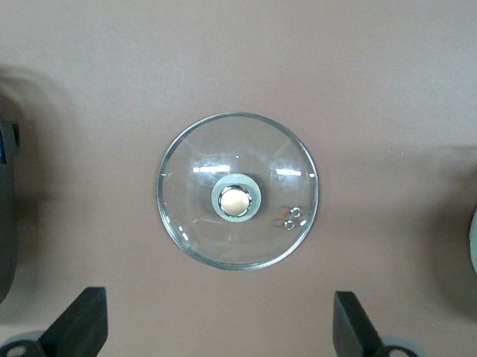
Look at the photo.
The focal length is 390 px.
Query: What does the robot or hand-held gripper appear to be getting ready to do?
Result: Possibly pick up a glass lid
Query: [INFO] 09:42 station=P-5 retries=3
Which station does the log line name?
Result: P-5
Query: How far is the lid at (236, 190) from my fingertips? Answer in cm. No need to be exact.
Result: 36 cm
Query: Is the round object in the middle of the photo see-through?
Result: Yes, it is see-through.
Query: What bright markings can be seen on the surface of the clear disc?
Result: Shiny white light reflections
